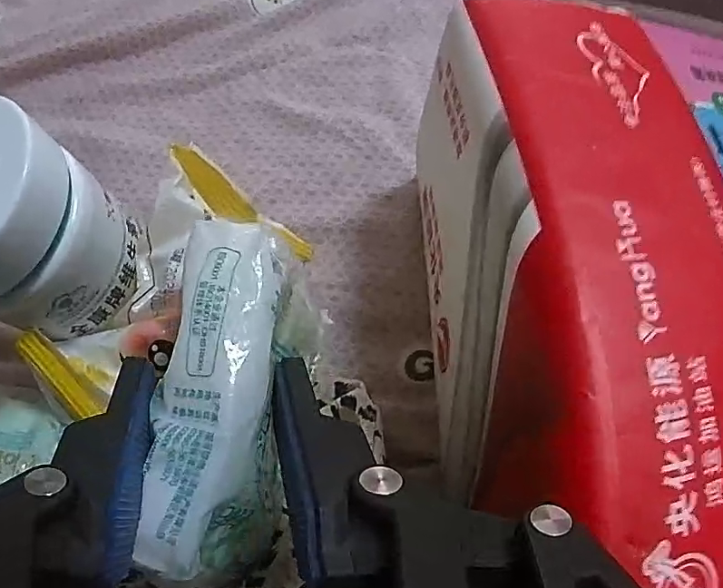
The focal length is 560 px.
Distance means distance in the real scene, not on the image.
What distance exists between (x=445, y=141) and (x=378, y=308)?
0.213ft

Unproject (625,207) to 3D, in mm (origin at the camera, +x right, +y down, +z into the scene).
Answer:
(60, -17, 115)

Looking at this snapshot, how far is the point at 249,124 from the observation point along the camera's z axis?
0.229 m

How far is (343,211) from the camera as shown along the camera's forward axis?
0.212 meters

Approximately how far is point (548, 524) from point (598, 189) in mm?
73

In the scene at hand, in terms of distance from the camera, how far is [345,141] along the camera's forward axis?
227 mm

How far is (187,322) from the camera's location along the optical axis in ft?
0.343

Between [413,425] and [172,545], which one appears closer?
[172,545]

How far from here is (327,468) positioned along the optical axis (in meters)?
0.088

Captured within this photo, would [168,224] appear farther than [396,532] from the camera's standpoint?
Yes

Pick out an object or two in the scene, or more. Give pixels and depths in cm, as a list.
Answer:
- tissue pack (219, 425): 9.9 cm

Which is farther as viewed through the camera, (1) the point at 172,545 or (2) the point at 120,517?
(1) the point at 172,545

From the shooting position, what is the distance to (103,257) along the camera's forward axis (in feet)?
0.402

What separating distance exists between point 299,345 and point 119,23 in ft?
0.731

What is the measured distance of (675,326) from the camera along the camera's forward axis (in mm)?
104

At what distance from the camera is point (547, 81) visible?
0.130 meters

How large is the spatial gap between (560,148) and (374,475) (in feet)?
0.269

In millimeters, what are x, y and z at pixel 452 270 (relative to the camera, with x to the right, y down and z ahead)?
(26, -6, 156)
